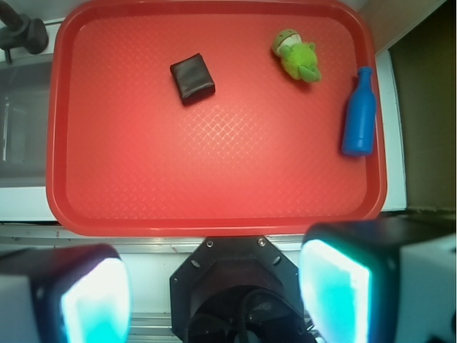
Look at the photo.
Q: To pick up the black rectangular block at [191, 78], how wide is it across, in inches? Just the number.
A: 1.8
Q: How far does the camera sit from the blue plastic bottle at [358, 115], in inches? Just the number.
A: 11.6
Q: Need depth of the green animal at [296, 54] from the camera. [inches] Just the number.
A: 11.5
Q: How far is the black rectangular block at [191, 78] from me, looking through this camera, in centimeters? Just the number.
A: 29.9
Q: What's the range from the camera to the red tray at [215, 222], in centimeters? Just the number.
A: 29.9
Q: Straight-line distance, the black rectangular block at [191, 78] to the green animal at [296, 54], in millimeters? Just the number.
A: 137
